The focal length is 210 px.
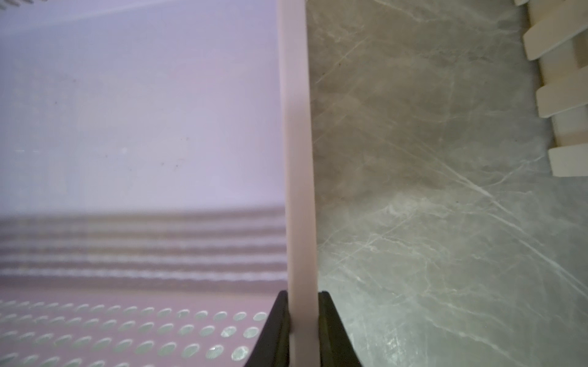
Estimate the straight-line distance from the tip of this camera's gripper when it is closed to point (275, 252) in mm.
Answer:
73

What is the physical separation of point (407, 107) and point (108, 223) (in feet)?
0.852

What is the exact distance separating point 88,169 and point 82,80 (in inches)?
2.83

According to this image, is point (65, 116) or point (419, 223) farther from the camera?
point (65, 116)

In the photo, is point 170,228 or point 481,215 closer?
point 481,215

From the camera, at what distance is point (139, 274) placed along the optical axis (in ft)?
0.578

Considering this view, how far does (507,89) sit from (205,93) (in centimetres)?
22.1

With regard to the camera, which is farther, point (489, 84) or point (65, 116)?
point (65, 116)

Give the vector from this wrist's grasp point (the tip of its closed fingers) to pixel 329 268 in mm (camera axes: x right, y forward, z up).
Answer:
(23, 65, -10)

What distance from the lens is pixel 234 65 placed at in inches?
6.39

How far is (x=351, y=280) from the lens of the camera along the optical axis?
0.518 feet

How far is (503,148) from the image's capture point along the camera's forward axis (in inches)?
5.63

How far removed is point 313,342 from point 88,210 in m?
0.219

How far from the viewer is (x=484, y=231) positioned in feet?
0.475

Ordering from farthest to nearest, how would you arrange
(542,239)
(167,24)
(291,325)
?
(167,24) → (542,239) → (291,325)

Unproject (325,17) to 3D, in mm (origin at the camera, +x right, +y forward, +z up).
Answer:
(21, 161, 122)

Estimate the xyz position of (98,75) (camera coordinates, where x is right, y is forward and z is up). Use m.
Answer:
(-0.172, 0.177, 0.087)

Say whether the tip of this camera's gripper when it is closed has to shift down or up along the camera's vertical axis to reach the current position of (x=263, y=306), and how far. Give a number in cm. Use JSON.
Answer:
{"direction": "down", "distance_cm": 3.4}

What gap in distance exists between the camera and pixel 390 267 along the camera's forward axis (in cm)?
15.4

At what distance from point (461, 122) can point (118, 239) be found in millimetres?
285

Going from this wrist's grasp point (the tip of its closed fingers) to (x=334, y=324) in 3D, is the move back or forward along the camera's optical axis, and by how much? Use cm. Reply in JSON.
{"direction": "back", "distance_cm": 2.4}

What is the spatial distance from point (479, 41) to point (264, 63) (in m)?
0.155

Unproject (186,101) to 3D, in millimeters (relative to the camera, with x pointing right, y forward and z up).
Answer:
(-90, 167, 62)

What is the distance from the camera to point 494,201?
144 millimetres

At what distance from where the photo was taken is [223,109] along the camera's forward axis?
163 mm

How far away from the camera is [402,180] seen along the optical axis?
0.501ft

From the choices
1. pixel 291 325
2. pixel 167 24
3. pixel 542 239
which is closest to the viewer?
pixel 291 325
